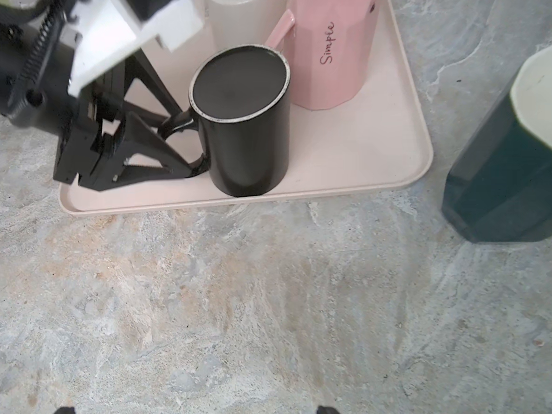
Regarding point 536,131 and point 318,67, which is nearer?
point 536,131

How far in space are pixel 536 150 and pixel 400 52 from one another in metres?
0.243

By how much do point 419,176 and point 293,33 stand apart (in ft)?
0.547

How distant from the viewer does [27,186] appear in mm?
351

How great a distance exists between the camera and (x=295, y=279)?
0.956ft

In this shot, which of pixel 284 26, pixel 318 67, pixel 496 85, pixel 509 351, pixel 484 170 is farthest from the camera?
pixel 496 85

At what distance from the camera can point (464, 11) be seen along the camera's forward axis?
44.0cm

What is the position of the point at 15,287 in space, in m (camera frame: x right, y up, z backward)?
(-0.291, -0.082, -0.286)

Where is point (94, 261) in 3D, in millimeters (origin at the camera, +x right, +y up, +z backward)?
(-196, -54, -300)

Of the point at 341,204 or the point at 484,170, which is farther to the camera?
the point at 341,204

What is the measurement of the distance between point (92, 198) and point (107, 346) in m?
0.167

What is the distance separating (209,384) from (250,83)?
236 mm

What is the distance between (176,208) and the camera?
0.327 m

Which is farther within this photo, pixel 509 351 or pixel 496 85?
pixel 496 85

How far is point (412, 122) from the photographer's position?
367mm

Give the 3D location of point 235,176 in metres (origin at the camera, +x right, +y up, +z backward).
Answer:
(-0.041, 0.027, -0.302)

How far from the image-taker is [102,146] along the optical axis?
226mm

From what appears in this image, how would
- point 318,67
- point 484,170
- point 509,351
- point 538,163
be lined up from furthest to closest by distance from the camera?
point 318,67
point 509,351
point 484,170
point 538,163

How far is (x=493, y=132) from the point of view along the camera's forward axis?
0.758 ft

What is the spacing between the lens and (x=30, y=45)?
0.569 feet

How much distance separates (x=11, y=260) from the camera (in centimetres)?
30.1

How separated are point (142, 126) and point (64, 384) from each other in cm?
23.3

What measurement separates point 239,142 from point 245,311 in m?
0.138
